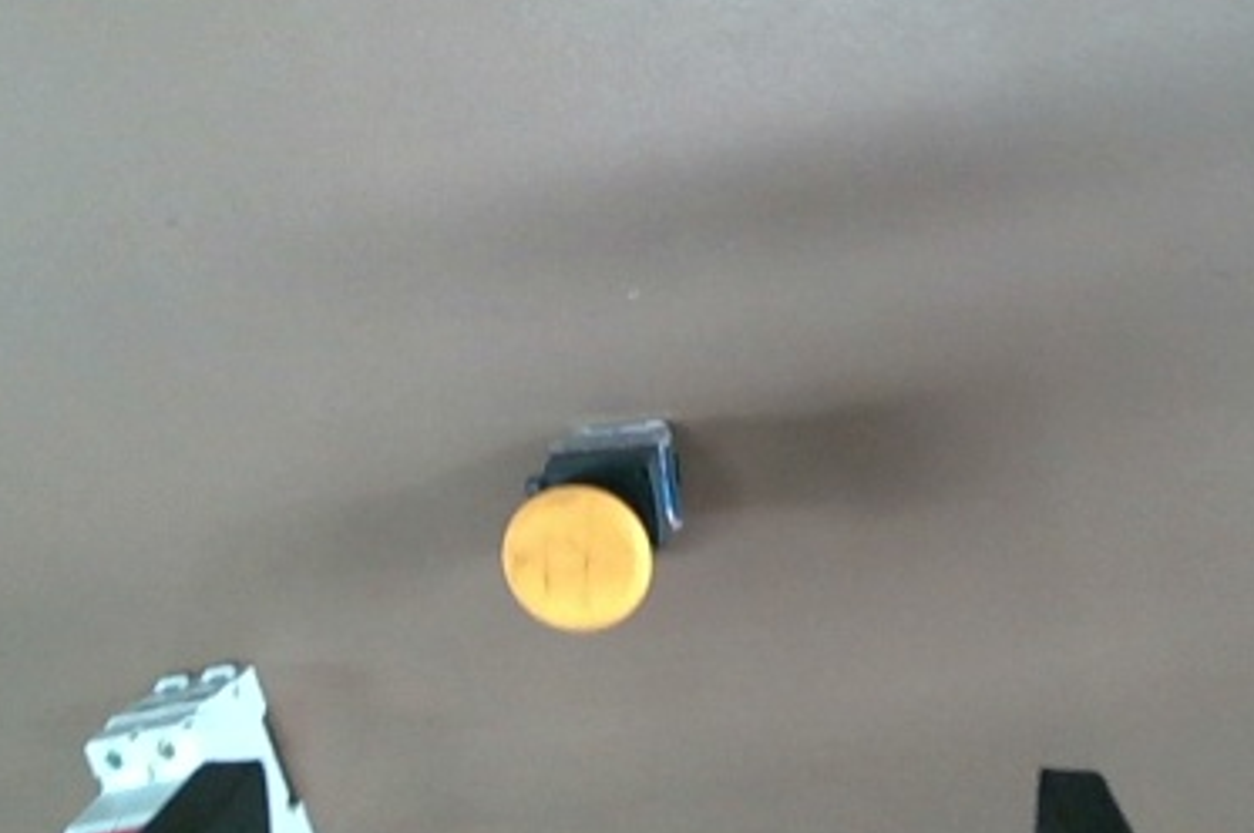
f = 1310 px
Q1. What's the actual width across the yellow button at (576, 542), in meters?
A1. 0.039m

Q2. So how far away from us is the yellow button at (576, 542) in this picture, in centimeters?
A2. 33.7cm

